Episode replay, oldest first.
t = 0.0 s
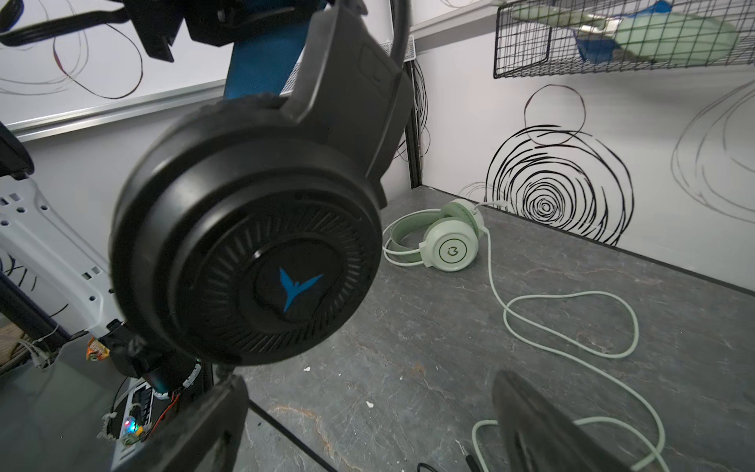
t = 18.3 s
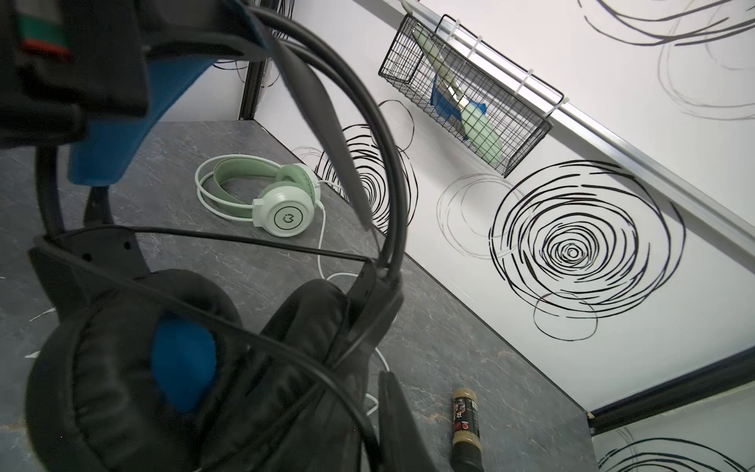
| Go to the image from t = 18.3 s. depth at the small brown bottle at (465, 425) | 15 inches. |
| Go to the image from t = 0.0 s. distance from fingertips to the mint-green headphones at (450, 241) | 17 inches. |
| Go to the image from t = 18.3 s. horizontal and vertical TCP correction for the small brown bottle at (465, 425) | Right: 6 inches and down: 13 inches. |
